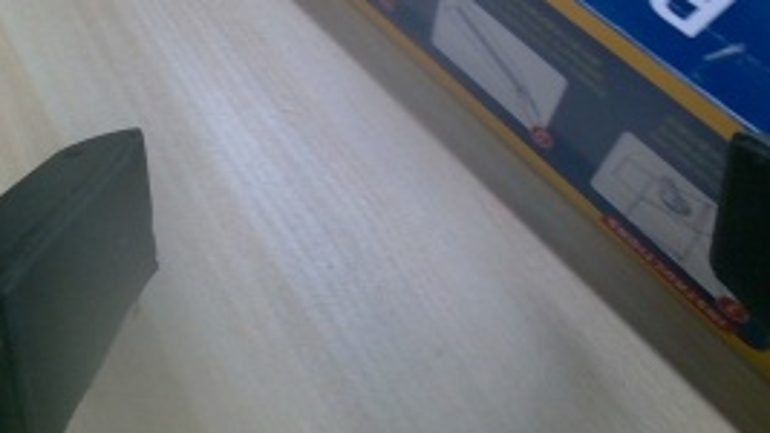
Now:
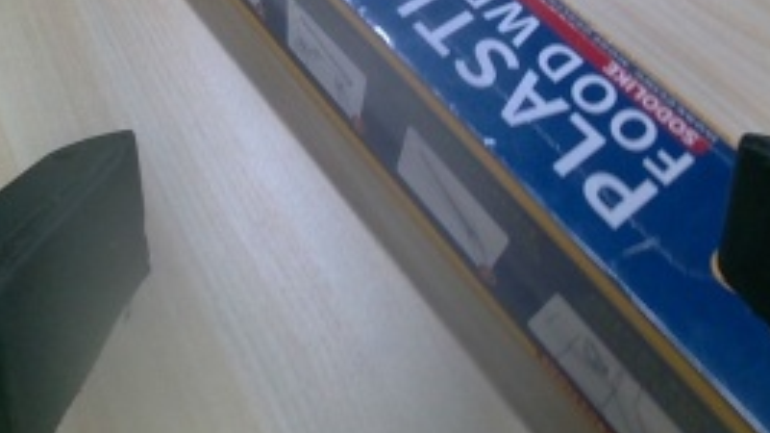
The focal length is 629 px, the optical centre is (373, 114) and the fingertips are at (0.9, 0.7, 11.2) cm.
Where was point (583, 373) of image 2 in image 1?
[659, 224]
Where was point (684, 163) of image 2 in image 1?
out of view
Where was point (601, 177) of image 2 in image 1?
out of view
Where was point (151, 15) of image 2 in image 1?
out of view
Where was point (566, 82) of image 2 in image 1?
out of view
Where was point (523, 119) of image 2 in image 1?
out of view
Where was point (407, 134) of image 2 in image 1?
out of view
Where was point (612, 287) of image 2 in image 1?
[694, 96]
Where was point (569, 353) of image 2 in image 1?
[641, 204]
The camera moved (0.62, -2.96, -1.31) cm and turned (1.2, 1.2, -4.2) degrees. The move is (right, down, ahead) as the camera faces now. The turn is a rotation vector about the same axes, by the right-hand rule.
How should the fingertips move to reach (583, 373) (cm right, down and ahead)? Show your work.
Same point in image 1: (659, 224)
Lens distortion: small
Corrected for the turn = (659, 224) rotated by (-1.2, -1.2, 4.2) degrees = (635, 257)
Parallax in y = 257 − 373 = -116 px
Pixels from centre = 257 − 114 = 143 px
Depth = (focal length × move down − pixels from centre × move ahead) ÷ parallax = (629 × (-2.96) − 143 × (-1.31)) ÷ (-116) = (-1861.84 − (-187.33)) ÷ (-116) = -1674.51 ÷ (-116) = 14.4 cm
Right of the camera = (x − centre x) × depth ÷ focal length = (583 − 373) × 14.4 ÷ 629 = 4.8 cm
Down from the camera = (y − centre y) × depth ÷ focal length = (373 − 114) × 14.4 ÷ 629 = 5.9 cm
Offset = (right, down, depth) − fingertips = (4.8, 5.9, 14.4) − (0.9, 0.7, 11.2) = (3.9, 5.2, 3.2) cm
If I closed now, would that point be between the fingertips? no
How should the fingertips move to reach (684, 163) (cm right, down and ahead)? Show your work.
Same point in image 1: out of view, so can't triangulate
Depth by eye ≈ 13.1 cm
Right of the camera = (x − centre x) × depth ÷ focal length = (684 − 373) × 13.1 ÷ 629 = 6.5 cm
Down from the camera = (y − centre y) × depth ÷ focal length = (163 − 114) × 13.1 ÷ 629 = 1.0 cm
Offset = (right, down, depth) − fingertips = (6.5, 1.0, 13.1) − (0.9, 0.7, 11.2) = (5.6, 0.3, 1.9) cm
If I closed now, would that point be between the fingertips? no
